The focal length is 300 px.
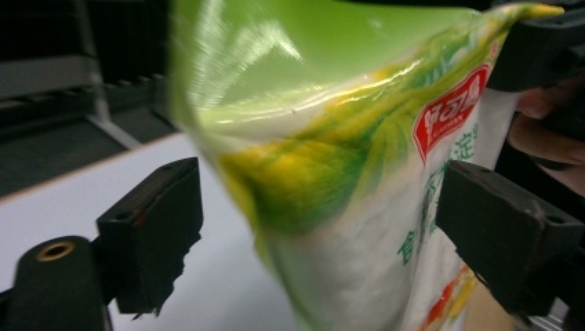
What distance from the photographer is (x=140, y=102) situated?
83.66 inches

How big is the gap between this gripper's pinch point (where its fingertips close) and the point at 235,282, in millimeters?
248

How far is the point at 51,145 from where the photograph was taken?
1535mm

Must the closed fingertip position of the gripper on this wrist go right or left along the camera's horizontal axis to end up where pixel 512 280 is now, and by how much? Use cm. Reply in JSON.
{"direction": "right", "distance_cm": 3.9}

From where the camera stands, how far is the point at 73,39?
1.462m

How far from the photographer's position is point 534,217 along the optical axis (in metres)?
0.060

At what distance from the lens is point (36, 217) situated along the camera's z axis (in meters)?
0.350

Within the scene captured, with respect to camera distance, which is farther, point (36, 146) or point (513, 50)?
point (36, 146)

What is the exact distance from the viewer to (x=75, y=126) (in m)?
1.717

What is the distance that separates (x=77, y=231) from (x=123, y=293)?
1.137ft

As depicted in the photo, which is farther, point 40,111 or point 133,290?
point 40,111

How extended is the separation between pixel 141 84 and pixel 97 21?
52.3 centimetres

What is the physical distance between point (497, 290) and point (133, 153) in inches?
20.26

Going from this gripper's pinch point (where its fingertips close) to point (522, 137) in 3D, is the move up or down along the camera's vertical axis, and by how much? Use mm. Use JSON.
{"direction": "up", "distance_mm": 25}

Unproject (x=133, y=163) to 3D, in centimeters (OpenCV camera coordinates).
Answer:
(-24.8, -0.4, 46.3)

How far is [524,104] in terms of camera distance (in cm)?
16.7

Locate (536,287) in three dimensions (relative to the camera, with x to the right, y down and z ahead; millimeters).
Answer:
(53, 26, 64)

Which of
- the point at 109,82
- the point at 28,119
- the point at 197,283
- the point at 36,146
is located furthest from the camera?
the point at 109,82

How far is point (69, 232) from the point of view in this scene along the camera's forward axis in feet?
1.113

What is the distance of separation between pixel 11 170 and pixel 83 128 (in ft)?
1.431

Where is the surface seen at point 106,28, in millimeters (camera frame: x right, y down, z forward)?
(-1240, -919, 1982)

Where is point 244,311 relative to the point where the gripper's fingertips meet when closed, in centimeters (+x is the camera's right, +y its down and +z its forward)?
(-5.7, 13.7, 18.3)

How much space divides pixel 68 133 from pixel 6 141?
0.255m

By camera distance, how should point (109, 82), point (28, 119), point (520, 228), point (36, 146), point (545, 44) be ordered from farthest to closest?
point (109, 82), point (28, 119), point (36, 146), point (545, 44), point (520, 228)

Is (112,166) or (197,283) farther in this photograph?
(112,166)

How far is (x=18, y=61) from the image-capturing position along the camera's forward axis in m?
1.341

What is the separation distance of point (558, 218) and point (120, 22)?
8.236 ft
